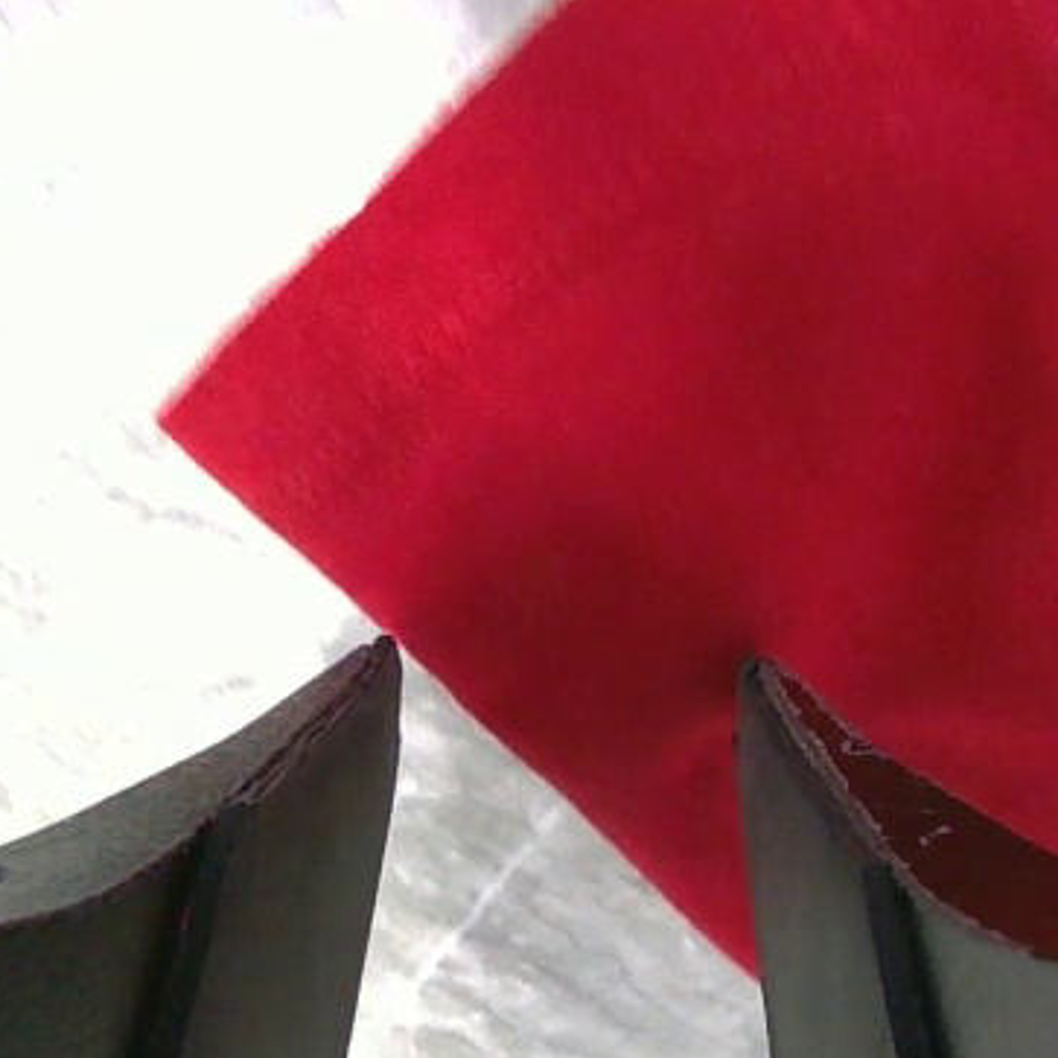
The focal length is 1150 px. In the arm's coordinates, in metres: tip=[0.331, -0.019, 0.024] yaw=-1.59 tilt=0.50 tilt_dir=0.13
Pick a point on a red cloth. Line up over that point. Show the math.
Red cloth: at (974, 292)
Spot straight below the gripper: (572, 651)
Gap right in the picture ≈ 0.047 m
Gap up in the picture ≈ 0.050 m
Picture right, in the arm's axes = (cos(yaw), sin(yaw)) = (cos(-1.59), sin(-1.59)) = (-0.019, -1.000)
Picture up, in the arm's axes = (-sin(yaw), cos(yaw)) = (1.000, -0.019)
Move = gap right × picture right + gap up × picture up = 0.047 × (-0.019, -1.000) + 0.050 × (1.000, -0.019) = (0.049, -0.048) m
Target = tip + move = (0.331, -0.019) + (0.049, -0.048) = (0.380, -0.067) m
Distance to move = √(0.049² + (-0.048)²) = 0.069 m
Lined up before the move (within 0.02 m)? 0.069 ≥ 0.02, so no
